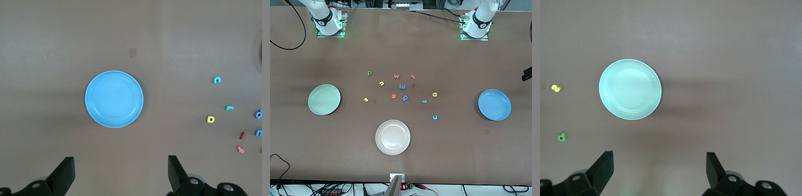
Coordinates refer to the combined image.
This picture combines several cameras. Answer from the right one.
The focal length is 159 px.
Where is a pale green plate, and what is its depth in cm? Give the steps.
Pixel: (630, 89)
Endpoints: (599, 89), (661, 89)
Apparent size = 661 − 599 = 62 px
Actual size ≈ 20.0 cm
Distance from the camera = focal length × actual size / apparent size = 159 × 20.0 / 62 = 51.3 cm
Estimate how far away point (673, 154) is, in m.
0.593
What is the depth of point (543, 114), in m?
0.549
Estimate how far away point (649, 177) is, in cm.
61.8
